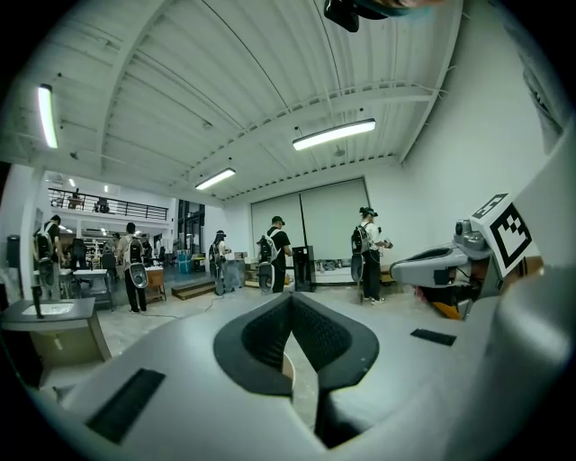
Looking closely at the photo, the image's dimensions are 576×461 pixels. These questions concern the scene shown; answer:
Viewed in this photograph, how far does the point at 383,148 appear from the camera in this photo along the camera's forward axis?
2.488 m

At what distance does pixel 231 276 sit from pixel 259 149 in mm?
3275

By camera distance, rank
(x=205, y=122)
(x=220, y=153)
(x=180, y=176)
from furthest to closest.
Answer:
1. (x=180, y=176)
2. (x=220, y=153)
3. (x=205, y=122)

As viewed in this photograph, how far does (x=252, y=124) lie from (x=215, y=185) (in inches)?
95.48

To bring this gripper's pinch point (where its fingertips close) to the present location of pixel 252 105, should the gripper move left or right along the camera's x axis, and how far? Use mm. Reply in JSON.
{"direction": "left", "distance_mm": 503}

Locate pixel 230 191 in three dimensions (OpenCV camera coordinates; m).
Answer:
(-1.927, -1.206, 4.233)

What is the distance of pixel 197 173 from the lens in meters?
2.777

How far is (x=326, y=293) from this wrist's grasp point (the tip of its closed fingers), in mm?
3082

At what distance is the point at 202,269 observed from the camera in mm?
4831

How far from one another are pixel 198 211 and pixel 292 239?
419.4cm

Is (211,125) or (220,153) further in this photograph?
(220,153)

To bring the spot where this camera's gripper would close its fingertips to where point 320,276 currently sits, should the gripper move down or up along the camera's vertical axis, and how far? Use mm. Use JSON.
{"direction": "down", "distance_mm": 1213}

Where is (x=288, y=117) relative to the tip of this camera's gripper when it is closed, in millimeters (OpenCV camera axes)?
(-13, -1670, 1559)

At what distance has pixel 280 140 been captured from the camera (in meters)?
2.246

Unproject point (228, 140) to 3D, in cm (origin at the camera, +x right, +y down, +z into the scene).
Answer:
(-106.4, -153.9, 202.3)

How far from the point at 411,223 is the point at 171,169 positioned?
5.823 metres

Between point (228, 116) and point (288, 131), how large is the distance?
0.993 m

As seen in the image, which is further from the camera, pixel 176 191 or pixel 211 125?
pixel 176 191

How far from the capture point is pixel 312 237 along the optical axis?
375.3 centimetres

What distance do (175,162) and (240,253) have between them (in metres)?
3.122

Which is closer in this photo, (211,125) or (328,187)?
(211,125)

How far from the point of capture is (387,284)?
2530mm

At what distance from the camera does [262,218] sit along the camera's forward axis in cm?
440.1

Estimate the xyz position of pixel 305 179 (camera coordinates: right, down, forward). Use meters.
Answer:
(0.473, -1.352, 3.683)

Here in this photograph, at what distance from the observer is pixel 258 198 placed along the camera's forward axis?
4244 mm

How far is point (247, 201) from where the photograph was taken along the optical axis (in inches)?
173.50

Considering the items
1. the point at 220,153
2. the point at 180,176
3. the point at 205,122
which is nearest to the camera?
the point at 205,122
